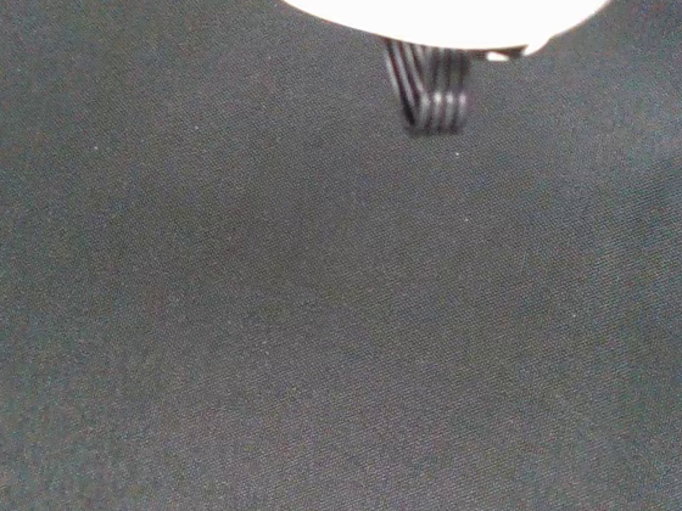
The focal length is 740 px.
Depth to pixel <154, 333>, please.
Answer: Around 0.204 meters.
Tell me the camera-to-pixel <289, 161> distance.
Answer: It's roughly 0.211 meters from the lens.
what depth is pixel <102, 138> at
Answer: I'd say 0.210 meters.
